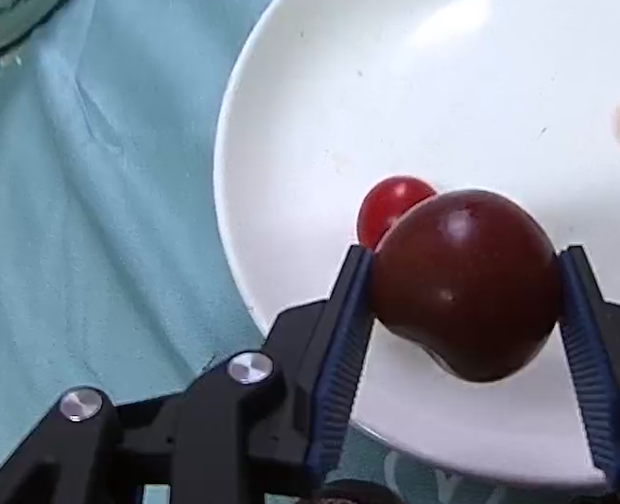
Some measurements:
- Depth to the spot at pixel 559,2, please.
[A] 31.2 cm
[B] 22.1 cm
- [B]
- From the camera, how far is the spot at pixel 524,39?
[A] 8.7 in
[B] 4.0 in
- [A]
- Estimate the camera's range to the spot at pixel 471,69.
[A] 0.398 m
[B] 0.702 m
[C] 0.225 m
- [C]
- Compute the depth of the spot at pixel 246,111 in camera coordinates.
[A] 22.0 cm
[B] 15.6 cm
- [A]
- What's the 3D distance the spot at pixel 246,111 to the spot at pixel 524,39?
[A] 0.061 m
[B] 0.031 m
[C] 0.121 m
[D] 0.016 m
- [C]
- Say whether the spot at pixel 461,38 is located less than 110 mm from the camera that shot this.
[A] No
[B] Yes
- [A]
